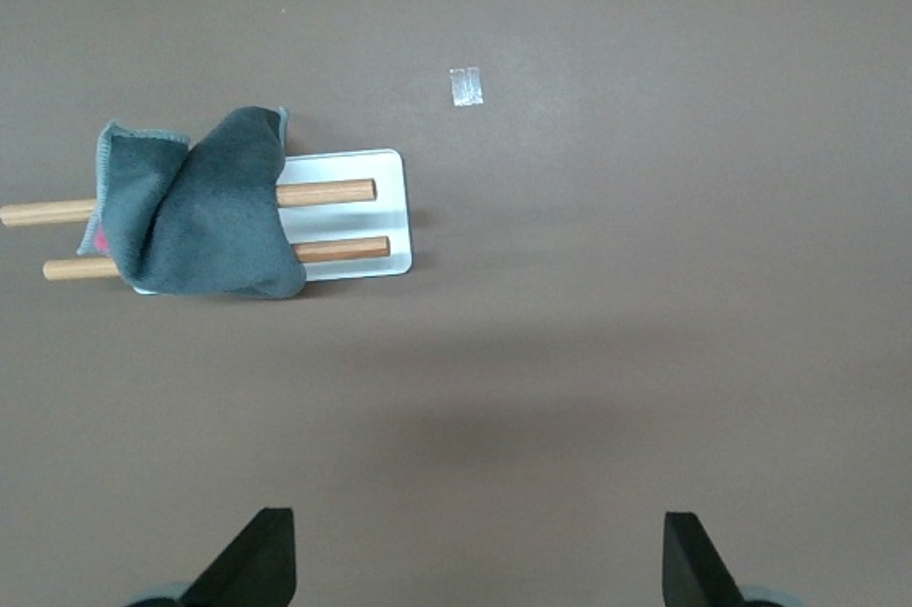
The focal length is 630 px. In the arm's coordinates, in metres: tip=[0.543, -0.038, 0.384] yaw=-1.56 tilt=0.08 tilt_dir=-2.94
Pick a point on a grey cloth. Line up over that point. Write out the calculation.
Grey cloth: pixel (188, 218)
Spot straight below the gripper: (503, 285)
Offset right in the picture ≈ -0.192 m
Offset up in the picture ≈ 0.071 m
Picture right, in the arm's axes = (cos(yaw), sin(yaw)) = (cos(-1.56), sin(-1.56)) = (0.011, -1.000)
Picture up, in the arm's axes = (-sin(yaw), cos(yaw)) = (1.000, 0.011)
Move = offset right × picture right + offset up × picture up = -0.192 × (0.011, -1.000) + 0.071 × (1.000, 0.011) = (0.069, 0.193) m
New position = tip + move = (0.543, -0.038) + (0.069, 0.193) = (0.612, 0.155) m
Distance to move = √(0.069² + 0.193²) = 0.205 m
Lined up before moving (within 0.02 m)? 0.205 ≥ 0.02, so no
